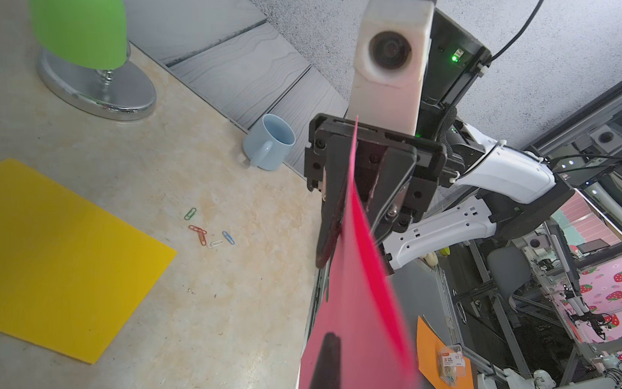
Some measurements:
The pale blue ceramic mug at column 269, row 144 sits 56 cm from the camera.
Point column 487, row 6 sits 48 cm from the camera.
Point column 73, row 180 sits 36 cm from the camera.
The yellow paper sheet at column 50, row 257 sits 30 cm from the camera.
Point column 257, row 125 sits 57 cm from the camera.
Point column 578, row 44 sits 49 cm from the camera.
